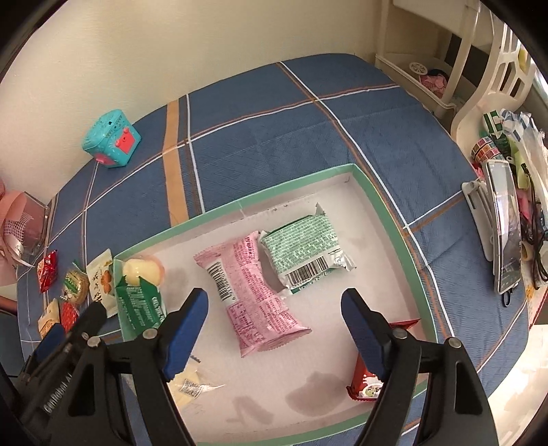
Question: Camera-to-point at x=309, y=62 range?
Options: 625 mm | 165 mm | 85 mm | 321 mm
Answer: 321 mm

Question: Along the viewing direction, how far away is the point at x=119, y=220?
Options: 165 mm | 253 mm
Answer: 253 mm

Question: i need the depth for the point at x=386, y=140
Options: 54 mm | 234 mm | 112 mm
Answer: 234 mm

Question: Depth reading at the point at x=294, y=117?
Options: 539 mm | 128 mm | 263 mm
Answer: 263 mm

Question: Which is the more faraway one, the point at x=427, y=250 or the point at x=373, y=165?
Options: the point at x=373, y=165 | the point at x=427, y=250
Answer: the point at x=373, y=165

Question: From the camera, how far is the point at x=335, y=188?
Options: 104 mm | 218 mm | 50 mm | 24 mm
Answer: 218 mm

